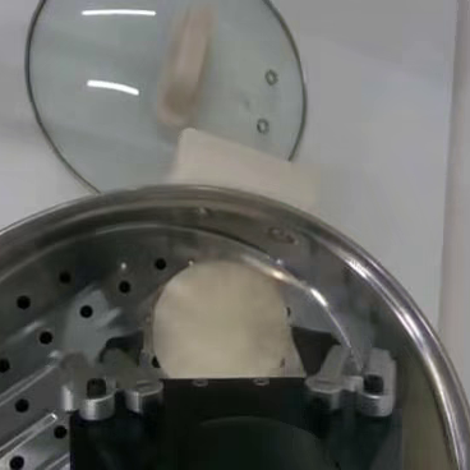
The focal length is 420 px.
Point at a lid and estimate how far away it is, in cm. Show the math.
Position in the image: (100, 46)
Edges: (30, 95), (304, 95)
Size in the image = 304 - 30 = 274 px
Real size: about 28.2 cm
Distance from the camera = focal length * real size / size in the image = 420 * 28.2 / 274 = 43.2 cm
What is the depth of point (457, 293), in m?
0.47
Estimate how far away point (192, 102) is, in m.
0.39
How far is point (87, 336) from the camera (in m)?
0.23
